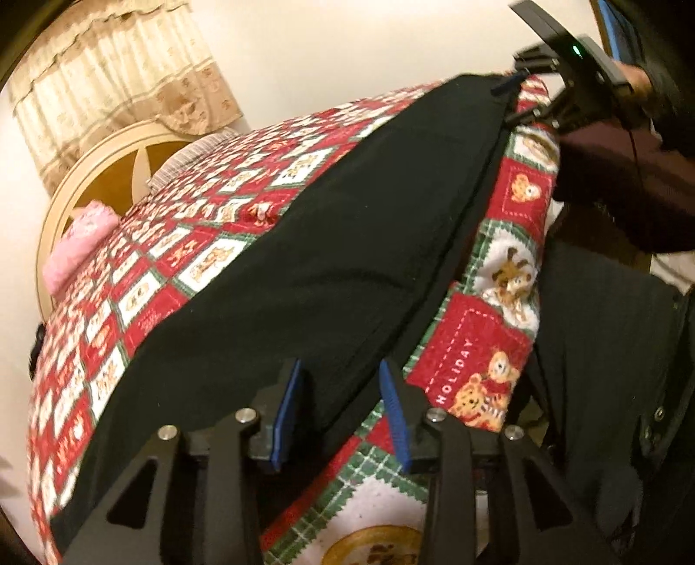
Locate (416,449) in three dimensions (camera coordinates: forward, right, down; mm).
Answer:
(66, 22, 45)

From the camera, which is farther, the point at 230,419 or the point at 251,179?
the point at 251,179

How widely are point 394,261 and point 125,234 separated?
0.969 metres

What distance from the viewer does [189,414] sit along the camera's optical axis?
12.1 centimetres

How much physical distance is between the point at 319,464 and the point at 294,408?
33 mm

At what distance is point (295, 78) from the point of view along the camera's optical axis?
153.0cm

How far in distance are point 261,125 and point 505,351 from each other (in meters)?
2.269

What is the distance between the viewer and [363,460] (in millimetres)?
98

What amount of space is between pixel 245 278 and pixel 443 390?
14.1 centimetres

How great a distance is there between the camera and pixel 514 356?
4.44 inches

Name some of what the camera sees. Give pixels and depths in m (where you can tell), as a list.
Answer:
- red holiday quilt [243,174]: 0.464 m
- black pants [330,244]: 0.175 m
- headboard [108,174]
- pink folded cloth [78,248]

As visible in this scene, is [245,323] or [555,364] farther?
[555,364]

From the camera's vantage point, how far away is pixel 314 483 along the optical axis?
0.315 feet

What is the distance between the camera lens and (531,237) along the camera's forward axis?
0.498 feet

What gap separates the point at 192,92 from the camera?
1212 millimetres

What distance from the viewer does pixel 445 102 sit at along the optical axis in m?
0.239

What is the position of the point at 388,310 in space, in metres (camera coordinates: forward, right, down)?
(0.139, 0.026, 0.008)

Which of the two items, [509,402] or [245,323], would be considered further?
[245,323]
